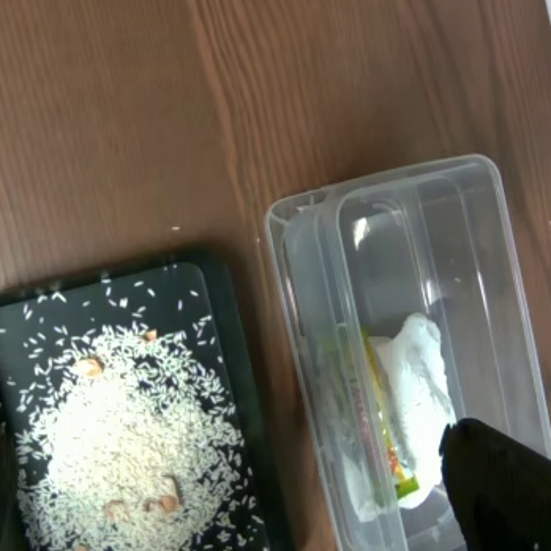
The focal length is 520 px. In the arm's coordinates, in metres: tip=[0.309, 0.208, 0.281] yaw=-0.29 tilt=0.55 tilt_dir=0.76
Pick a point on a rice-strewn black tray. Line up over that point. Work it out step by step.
Rice-strewn black tray: at (16, 329)
Going straight down, the gripper lands at: (105, 319)
Error right in the image ≈ -0.061 m
Error up in the image ≈ -0.006 m
Image right, in the arm's axes = (cos(yaw), sin(yaw)) = (cos(-0.29), sin(-0.29)) = (0.958, -0.286)
Image up, in the arm's axes = (-sin(yaw), cos(yaw)) = (0.286, 0.958)
Move = error right × image right + error up × image up = -0.061 × (0.958, -0.286) + (-0.006) × (0.286, 0.958) = (-0.060, 0.012) m
Goal = tip + move = (0.309, 0.208) + (-0.060, 0.012) = (0.249, 0.220) m
Length of the move = √((-0.060)² + 0.012²) = 0.061 m
Lined up before the move (within 0.02 m)? 0.061 ≥ 0.02, so no
